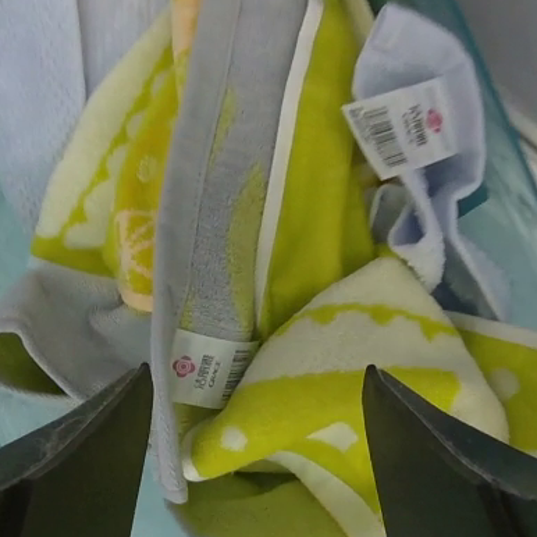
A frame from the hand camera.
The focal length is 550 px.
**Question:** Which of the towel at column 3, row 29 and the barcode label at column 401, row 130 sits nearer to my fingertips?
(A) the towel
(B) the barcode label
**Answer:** B

